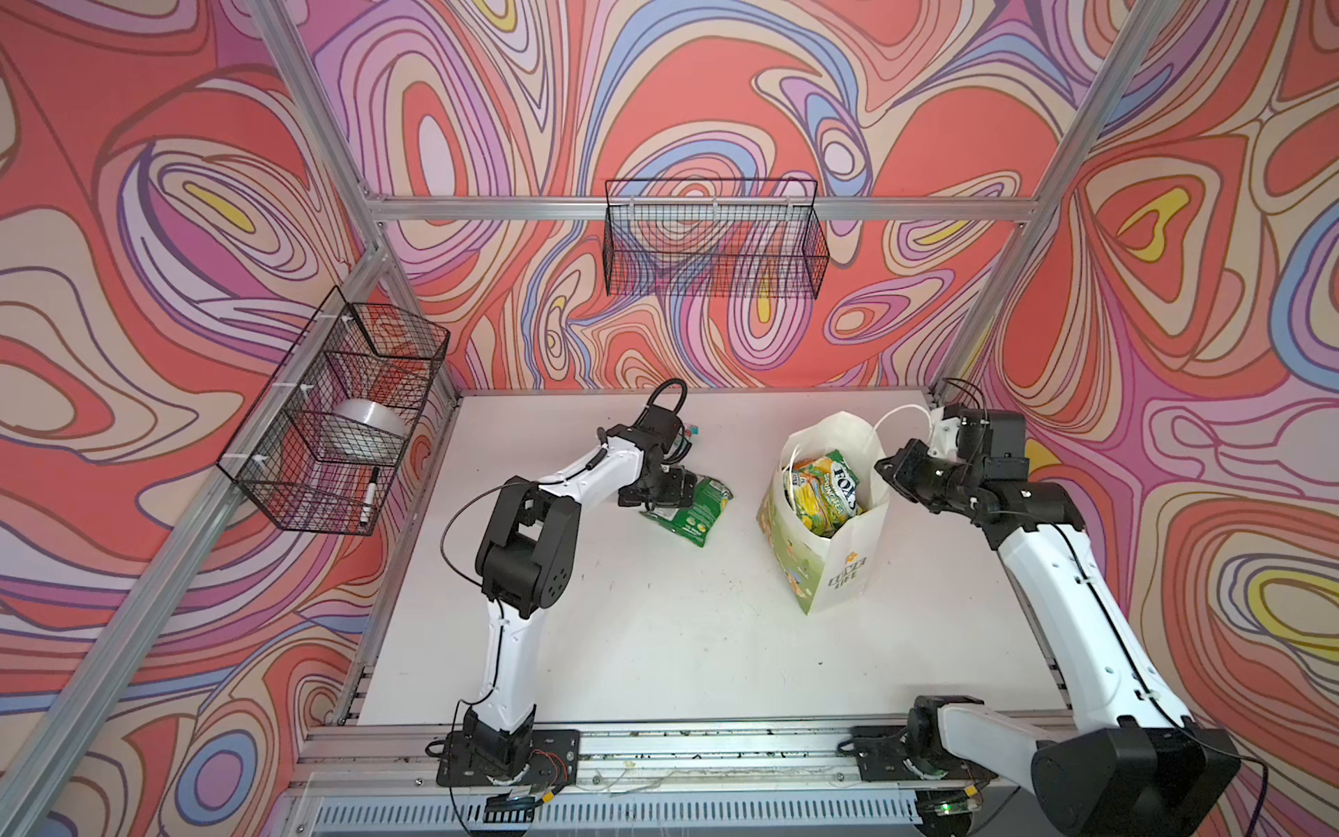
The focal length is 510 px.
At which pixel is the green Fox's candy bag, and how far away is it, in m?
(694, 522), 0.973 m
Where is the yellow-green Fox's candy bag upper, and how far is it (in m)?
(823, 489), 0.829 m
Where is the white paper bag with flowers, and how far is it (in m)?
(821, 572), 0.765 m
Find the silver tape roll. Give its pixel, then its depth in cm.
(372, 416), 74.8 cm
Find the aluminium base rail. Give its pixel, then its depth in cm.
(637, 779), 73.7 cm
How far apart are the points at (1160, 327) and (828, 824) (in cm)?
82.7
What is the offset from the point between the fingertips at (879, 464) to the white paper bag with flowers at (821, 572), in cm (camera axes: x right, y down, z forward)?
-9.6, 16.0, -2.5
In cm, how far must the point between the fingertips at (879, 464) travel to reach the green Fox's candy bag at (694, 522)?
35.3
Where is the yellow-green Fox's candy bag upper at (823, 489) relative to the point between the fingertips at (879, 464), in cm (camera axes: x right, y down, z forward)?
-7.5, 4.4, 3.9
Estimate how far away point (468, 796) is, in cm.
71.6
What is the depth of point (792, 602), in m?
0.896
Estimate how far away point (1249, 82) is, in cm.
59.7
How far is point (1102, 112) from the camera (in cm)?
79.6
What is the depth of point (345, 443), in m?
0.738
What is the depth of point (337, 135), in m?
0.818
